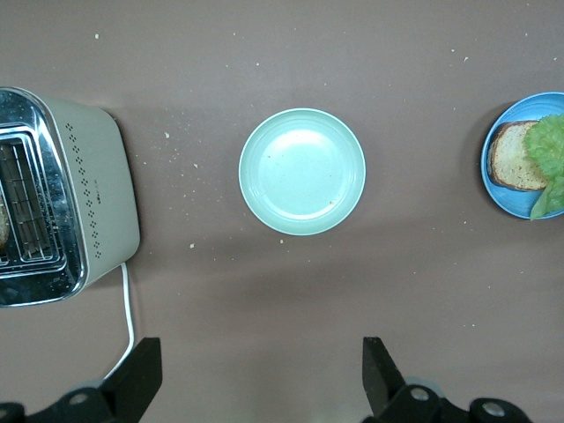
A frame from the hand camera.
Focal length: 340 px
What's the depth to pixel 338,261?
About 23.0 in
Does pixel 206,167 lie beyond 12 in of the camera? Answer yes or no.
Yes
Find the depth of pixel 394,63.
About 20.8 in
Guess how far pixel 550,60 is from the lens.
About 20.9 in
